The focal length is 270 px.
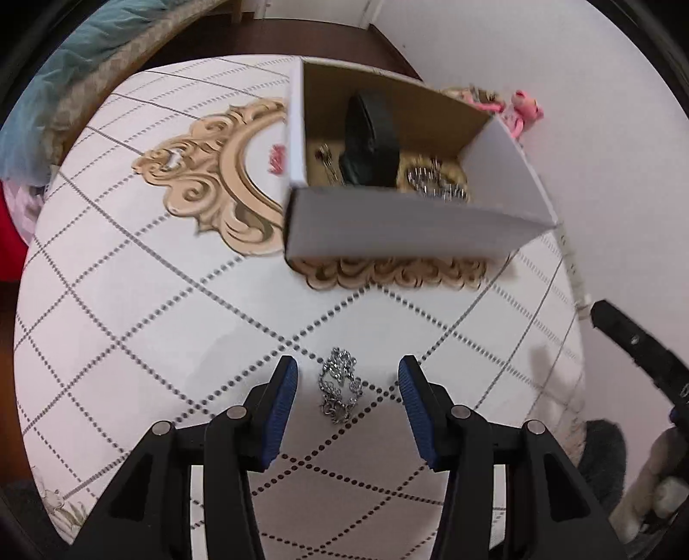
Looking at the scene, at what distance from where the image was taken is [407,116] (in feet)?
0.587

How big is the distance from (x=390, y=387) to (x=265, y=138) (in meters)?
0.206

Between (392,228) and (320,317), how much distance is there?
2.51 inches

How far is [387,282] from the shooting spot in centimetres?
17.0

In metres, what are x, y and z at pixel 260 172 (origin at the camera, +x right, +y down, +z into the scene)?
(-0.061, -0.086, 0.169)

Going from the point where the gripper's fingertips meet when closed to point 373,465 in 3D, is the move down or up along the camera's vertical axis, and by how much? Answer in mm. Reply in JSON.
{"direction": "down", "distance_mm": 67}

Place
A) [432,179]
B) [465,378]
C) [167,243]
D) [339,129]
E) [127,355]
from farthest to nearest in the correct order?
1. [432,179]
2. [339,129]
3. [465,378]
4. [167,243]
5. [127,355]

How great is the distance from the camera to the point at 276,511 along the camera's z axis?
109 millimetres

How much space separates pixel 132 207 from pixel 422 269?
8.45 inches

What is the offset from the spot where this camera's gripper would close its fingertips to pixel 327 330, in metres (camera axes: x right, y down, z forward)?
(-0.010, -0.013, 0.019)

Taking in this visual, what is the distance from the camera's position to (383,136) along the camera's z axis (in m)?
0.145

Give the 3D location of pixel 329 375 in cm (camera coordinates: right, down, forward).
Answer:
(-0.9, 4.6, 14.2)

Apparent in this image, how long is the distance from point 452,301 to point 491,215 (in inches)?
2.93

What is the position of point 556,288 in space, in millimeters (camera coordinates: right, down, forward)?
(237, -5, 230)

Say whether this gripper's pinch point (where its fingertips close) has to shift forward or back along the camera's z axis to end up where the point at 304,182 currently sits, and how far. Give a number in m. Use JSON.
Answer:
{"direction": "back", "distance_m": 0.040}

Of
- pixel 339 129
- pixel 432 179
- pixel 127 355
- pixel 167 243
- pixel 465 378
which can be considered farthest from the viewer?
pixel 432 179

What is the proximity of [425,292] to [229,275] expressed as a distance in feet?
0.415

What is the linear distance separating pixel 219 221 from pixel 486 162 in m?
0.226

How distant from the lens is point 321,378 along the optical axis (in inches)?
5.55

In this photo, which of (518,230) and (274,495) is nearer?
(274,495)

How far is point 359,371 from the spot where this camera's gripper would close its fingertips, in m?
0.022

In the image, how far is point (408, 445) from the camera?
0.141 metres

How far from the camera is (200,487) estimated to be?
0.101 metres

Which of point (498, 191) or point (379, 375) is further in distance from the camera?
point (498, 191)

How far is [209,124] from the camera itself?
0.562ft

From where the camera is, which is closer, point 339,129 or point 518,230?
point 518,230

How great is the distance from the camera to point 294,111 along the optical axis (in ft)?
0.335
